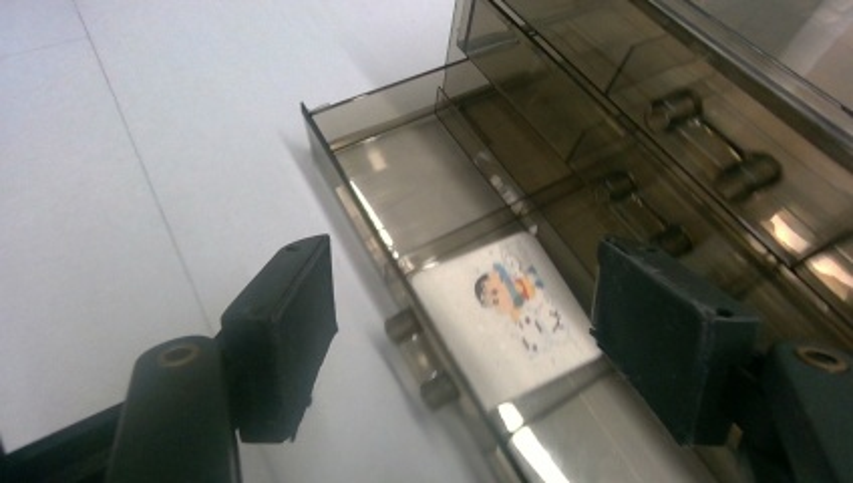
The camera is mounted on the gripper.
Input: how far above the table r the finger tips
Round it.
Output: 0.06 metres
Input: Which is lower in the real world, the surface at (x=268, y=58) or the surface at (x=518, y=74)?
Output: The surface at (x=268, y=58)
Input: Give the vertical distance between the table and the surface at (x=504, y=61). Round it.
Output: 0.05 metres
